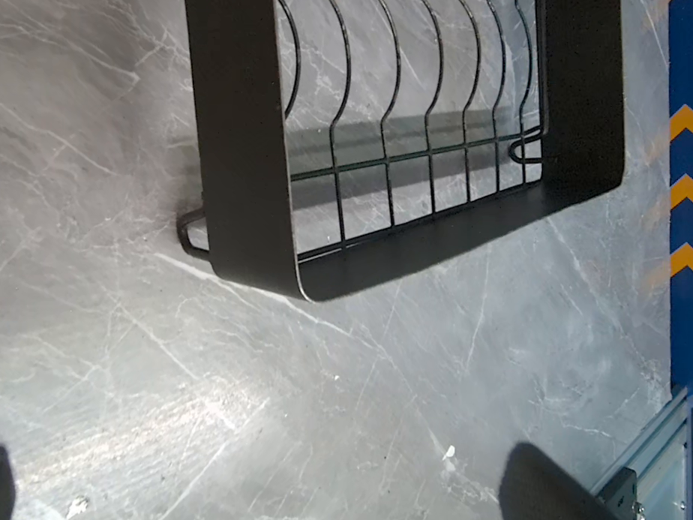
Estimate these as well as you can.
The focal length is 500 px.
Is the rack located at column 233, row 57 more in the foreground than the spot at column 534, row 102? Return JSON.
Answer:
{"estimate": true}
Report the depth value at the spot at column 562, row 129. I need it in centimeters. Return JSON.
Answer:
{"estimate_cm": 36.7}
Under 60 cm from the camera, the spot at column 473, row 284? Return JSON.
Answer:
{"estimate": true}
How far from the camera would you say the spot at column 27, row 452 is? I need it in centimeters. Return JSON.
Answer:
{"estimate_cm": 16.9}
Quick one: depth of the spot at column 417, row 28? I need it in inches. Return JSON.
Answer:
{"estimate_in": 11.6}
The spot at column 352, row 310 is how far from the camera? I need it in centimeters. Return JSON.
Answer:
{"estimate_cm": 28.3}
